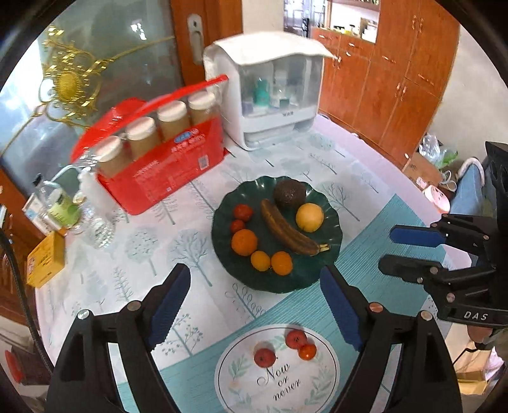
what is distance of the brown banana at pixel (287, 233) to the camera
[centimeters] 32.4 cm.
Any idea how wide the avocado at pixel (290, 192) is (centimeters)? 6.4 cm.
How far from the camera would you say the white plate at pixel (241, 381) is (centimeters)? 22.5 cm.
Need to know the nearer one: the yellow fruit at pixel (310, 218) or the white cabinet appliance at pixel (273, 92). The yellow fruit.
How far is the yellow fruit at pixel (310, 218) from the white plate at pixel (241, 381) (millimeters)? 304 mm.
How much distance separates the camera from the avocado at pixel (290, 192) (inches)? 14.0 in.
